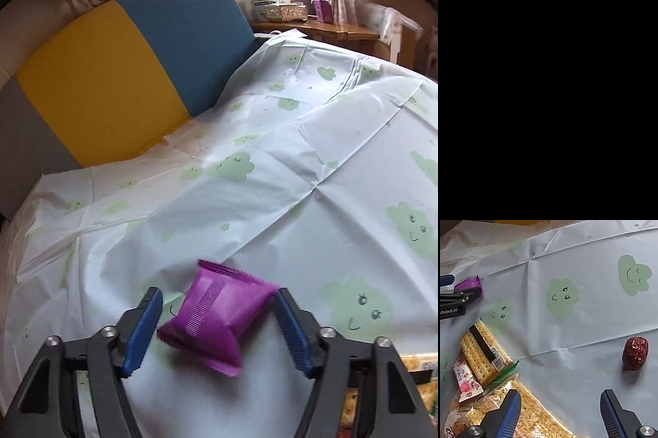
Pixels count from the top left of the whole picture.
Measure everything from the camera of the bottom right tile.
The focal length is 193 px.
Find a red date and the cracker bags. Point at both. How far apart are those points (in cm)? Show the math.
Red date: at (635, 353), depth ≈ 16.7 cm
Cracker bags: at (537, 422), depth ≈ 16.5 cm
Gap in the image plane ≈ 11.0 cm
Depth gap = 16.7 - 16.5 = 0.2 cm
Straight-line distance = √(gap in the image plane² + depth gap²) = √(11.0² + 0.2²) = 11.0 cm
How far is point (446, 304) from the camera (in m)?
0.205
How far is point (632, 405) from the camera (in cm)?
16.5
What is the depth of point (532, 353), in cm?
22.5
